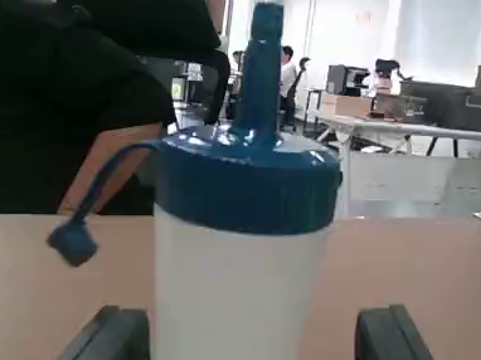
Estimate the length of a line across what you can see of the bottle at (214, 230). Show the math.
Actual size ≈ 4.8 cm
Opposite edges: (155, 226), (325, 240)
Size in pixels = √((325 - 155)² + (240 - 226)²) = 171 px
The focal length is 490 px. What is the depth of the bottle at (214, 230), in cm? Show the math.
Distance = focal length × actual size / size in pixels = 490 × 4.8 / 171 = 13.8 cm
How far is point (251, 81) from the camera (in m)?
0.139
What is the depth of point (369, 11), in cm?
582.1
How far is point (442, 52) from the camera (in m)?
4.996
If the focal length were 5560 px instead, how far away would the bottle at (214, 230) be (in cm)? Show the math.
Distance = focal length × actual size / size in pixels = 5560 × 4.8 / 171 = 156.1 cm
